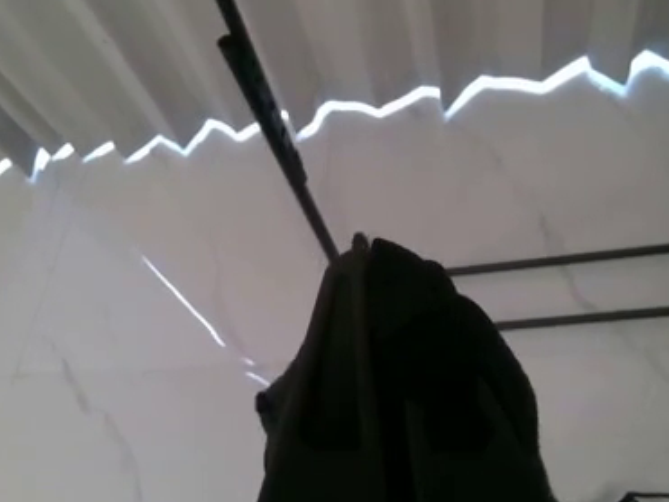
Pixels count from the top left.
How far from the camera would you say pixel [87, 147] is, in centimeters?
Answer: 181.7 cm
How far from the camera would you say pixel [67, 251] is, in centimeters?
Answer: 164.3 cm
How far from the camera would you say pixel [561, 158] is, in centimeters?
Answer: 141.7 cm
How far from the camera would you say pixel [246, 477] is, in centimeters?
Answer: 116.8 cm
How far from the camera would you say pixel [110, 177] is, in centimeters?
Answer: 176.0 cm
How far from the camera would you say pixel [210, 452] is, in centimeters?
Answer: 121.7 cm
